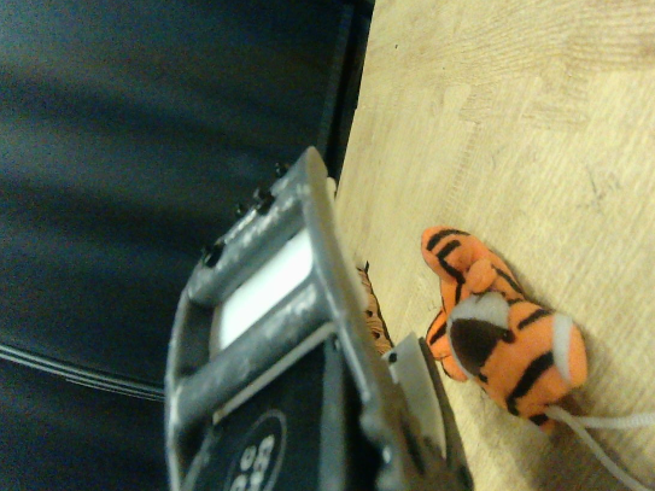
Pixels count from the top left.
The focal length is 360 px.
Query: What's the straight distance from the spot at pixel 490,337 over to the spot at pixel 538,395 (centimetres)?
Result: About 1.7 centimetres apart.
Query: What's the straight distance from the spot at pixel 537,430 over to the spot at pixel 525,401 (centimetres)?
Result: About 2.1 centimetres apart.
Query: What's the straight distance from the spot at pixel 487,311 over to the spot at pixel 490,303 (centimetres)?
Result: About 0.3 centimetres apart.
Query: Report the depth value at the spot at pixel 487,311. Use centimetres.
Result: It's roughly 11.2 centimetres from the lens.
Query: Please report the distance between the lens and the spot at pixel 537,430. Use centimetres.
Result: Estimated at 11.6 centimetres.
Query: distance camera the spot at pixel 490,303
Use centimetres.
Result: The camera is 11.3 centimetres from the spot at pixel 490,303.
